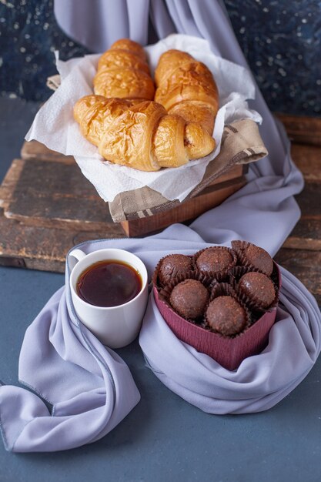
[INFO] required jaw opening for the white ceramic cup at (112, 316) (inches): 3
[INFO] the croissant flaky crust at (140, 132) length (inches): 6
